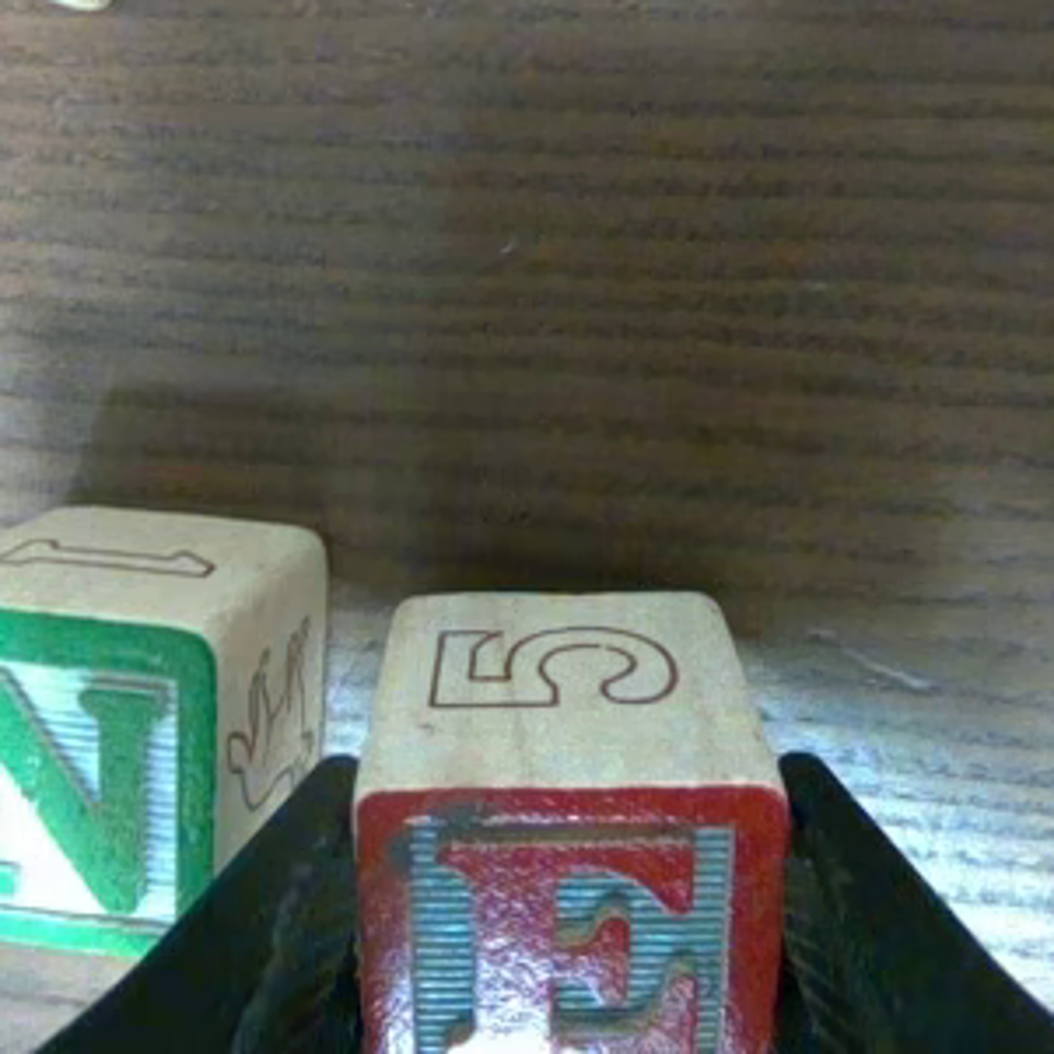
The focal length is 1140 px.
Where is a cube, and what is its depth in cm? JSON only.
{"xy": [92, 663], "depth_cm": 8.9}
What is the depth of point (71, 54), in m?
0.111
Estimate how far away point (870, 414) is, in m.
0.109
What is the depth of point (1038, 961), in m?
0.117
